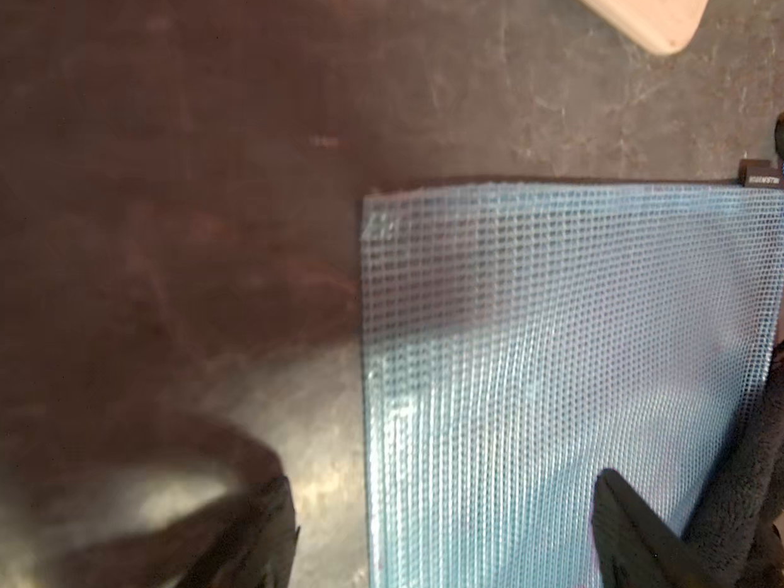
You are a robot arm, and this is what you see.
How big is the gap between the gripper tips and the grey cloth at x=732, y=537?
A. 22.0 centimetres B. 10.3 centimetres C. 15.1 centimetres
A.

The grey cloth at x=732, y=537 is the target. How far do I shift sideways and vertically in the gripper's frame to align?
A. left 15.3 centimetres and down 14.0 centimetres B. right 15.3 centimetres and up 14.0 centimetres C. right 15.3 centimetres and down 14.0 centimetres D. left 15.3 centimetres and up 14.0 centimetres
C.

